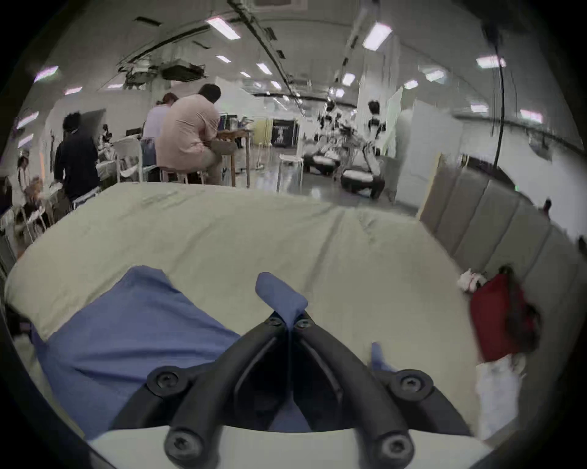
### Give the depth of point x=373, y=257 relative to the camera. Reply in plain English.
Point x=373, y=257 is at a depth of 491 millimeters.

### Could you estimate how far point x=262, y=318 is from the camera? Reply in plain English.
The distance between the lens and point x=262, y=318 is 283 millimeters.

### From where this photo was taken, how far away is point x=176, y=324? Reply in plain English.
Point x=176, y=324 lies at roughly 225 millimeters from the camera.

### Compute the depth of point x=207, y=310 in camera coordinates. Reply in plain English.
Point x=207, y=310 has a depth from the camera of 270 millimeters.

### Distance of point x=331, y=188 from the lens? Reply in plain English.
Point x=331, y=188 appears at a camera distance of 2793 millimeters.

